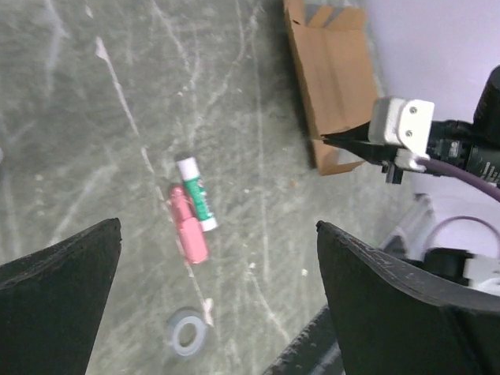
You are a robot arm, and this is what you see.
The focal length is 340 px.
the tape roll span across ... 45 millimeters.
